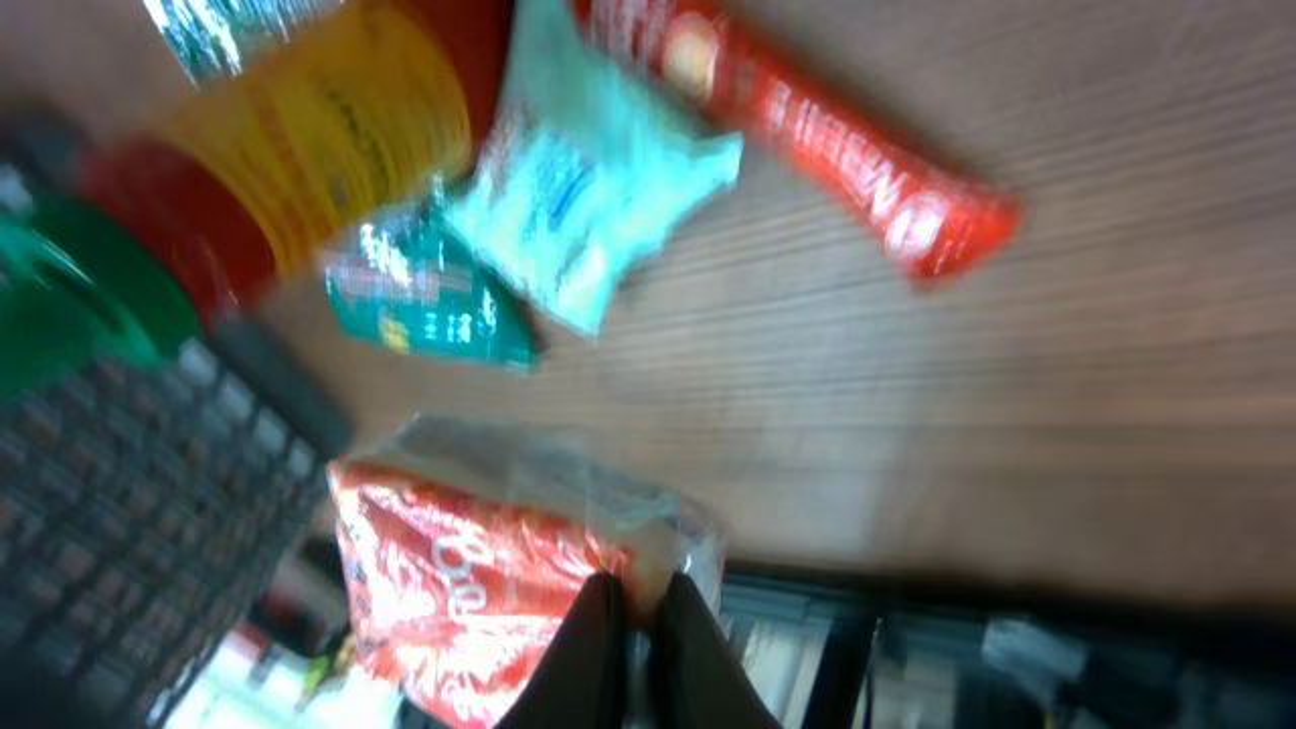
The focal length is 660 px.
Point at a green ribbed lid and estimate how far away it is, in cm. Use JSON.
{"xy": [92, 296], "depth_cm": 13.3}
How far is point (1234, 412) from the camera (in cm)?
20.3
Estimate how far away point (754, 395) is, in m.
0.300
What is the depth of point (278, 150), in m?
0.155
